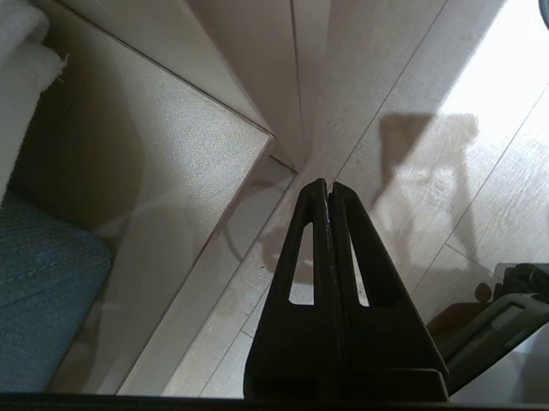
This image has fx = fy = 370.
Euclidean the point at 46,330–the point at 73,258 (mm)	24
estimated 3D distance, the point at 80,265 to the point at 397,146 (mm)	507
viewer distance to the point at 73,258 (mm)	131
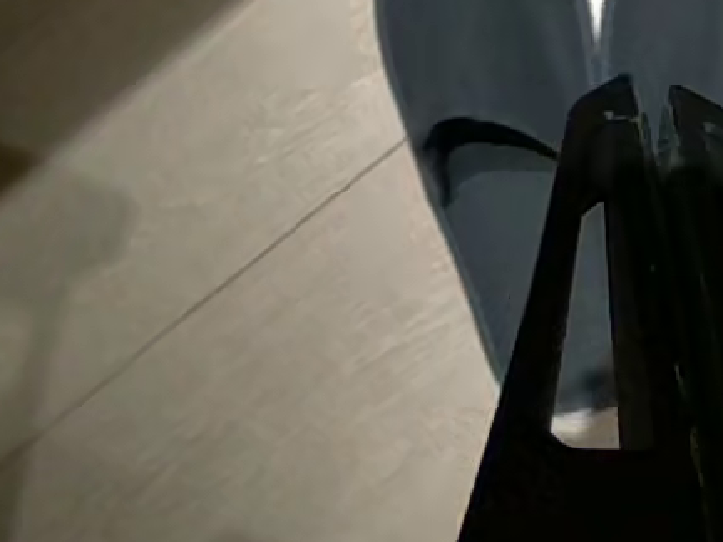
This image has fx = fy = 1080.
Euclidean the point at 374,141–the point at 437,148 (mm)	41
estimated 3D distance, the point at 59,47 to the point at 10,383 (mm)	188
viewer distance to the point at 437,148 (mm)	553
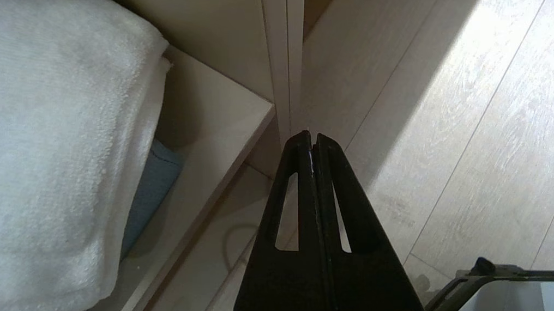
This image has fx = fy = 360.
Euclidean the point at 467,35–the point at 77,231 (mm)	812
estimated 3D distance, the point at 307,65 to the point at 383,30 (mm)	179
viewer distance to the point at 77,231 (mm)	154
